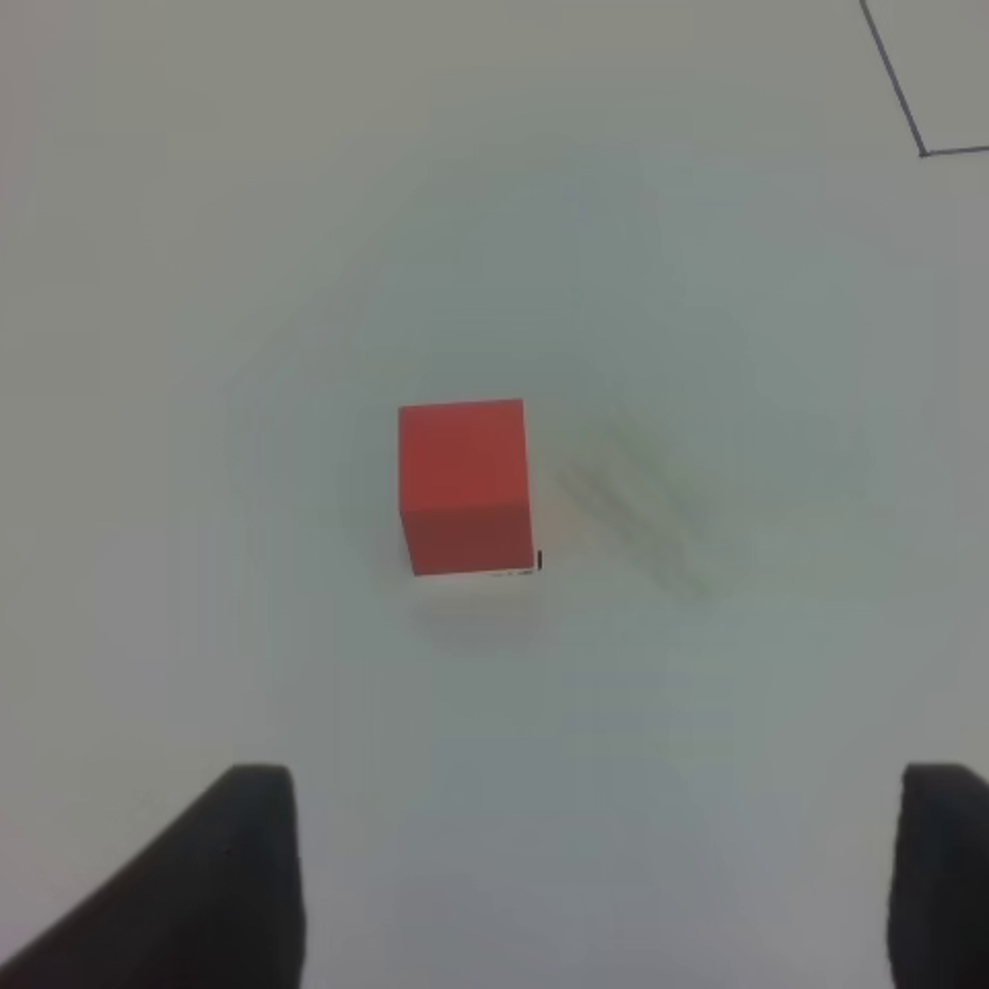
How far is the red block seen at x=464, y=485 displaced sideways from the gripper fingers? left 3.5 centimetres
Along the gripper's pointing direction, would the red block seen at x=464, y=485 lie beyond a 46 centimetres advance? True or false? false
